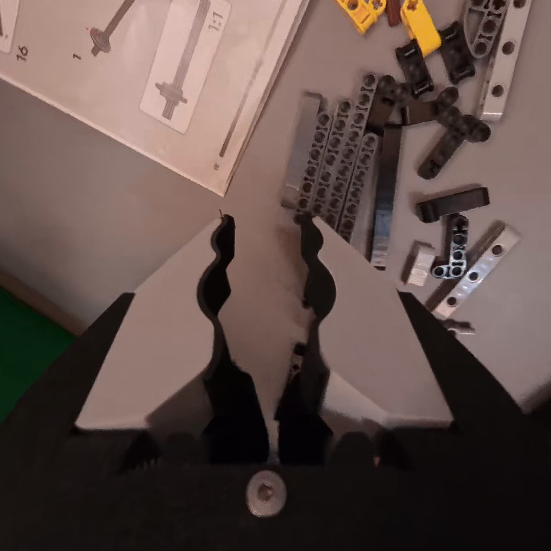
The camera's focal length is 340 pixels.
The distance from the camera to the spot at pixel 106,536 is 5 centimetres.
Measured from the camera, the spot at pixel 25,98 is 18 centimetres away.
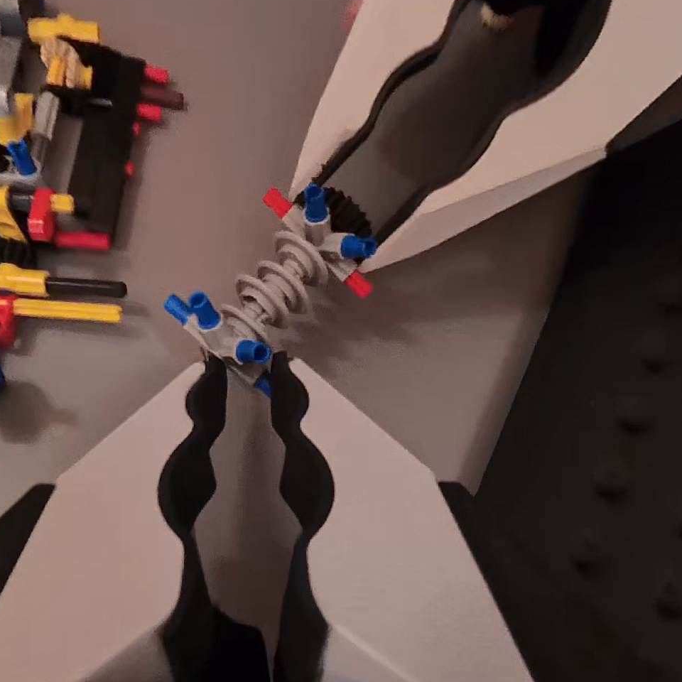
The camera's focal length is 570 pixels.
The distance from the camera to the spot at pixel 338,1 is 25 centimetres.
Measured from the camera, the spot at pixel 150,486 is 9 centimetres away.
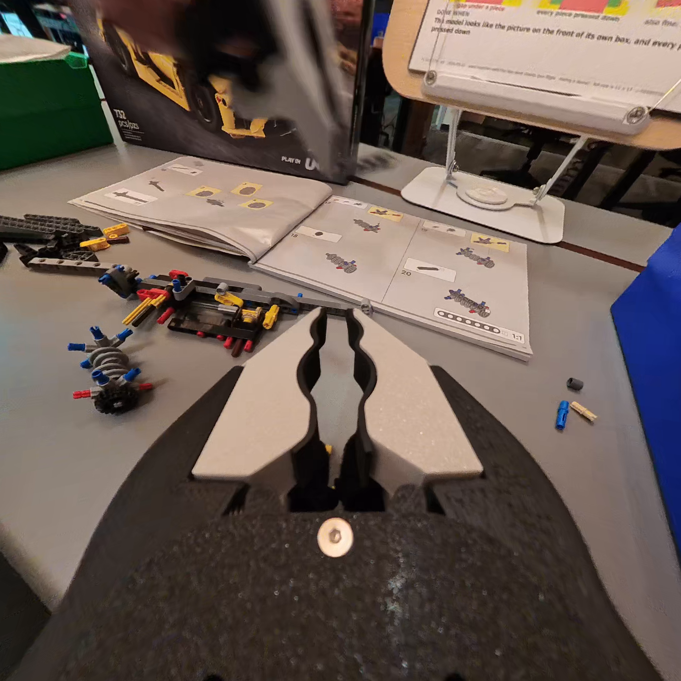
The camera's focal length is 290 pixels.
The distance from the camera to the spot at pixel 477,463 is 7 centimetres.
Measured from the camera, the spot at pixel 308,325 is 12 centimetres away.
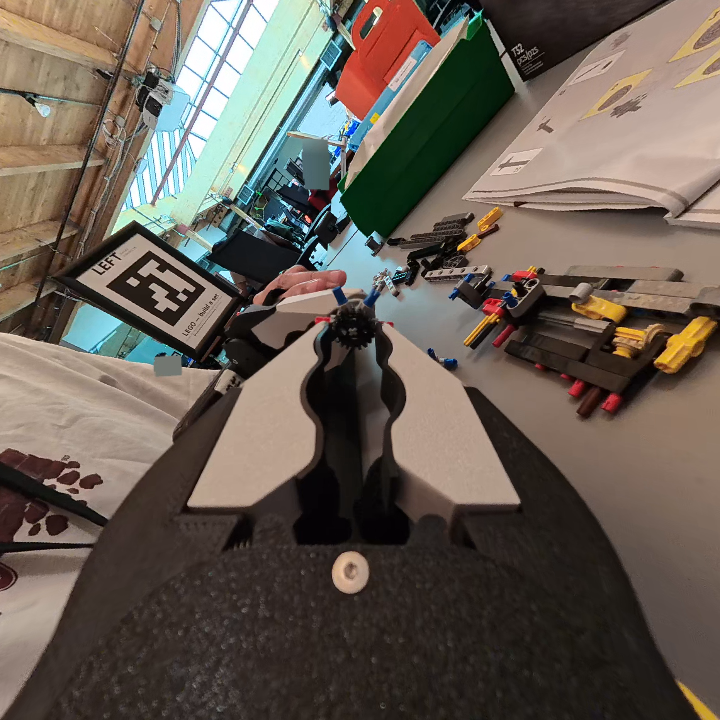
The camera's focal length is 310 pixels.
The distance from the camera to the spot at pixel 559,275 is 19 centimetres.
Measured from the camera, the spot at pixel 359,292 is 19 centimetres away.
